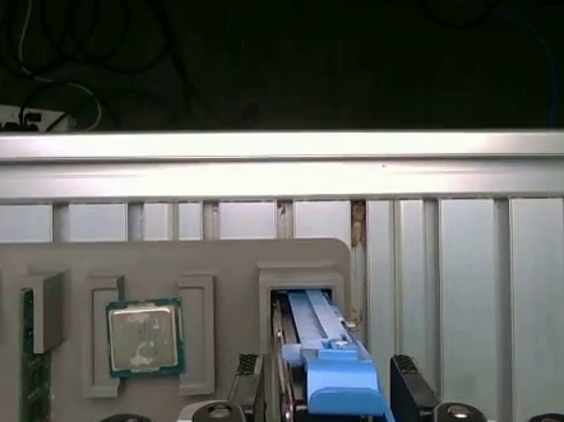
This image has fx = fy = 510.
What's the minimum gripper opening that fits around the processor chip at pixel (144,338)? Around 36 mm, I'd say.
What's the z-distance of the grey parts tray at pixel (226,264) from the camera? 261 mm from the camera.
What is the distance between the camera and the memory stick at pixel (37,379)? It's roughly 241 mm from the lens.
